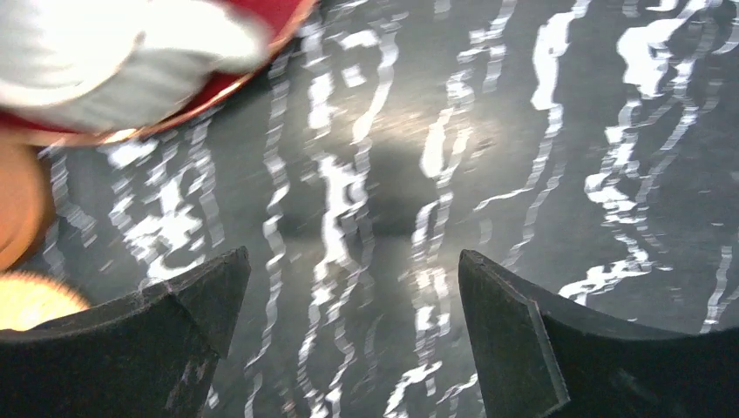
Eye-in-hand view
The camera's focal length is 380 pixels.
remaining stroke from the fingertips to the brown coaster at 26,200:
67 mm
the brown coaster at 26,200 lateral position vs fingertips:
left: 194 mm
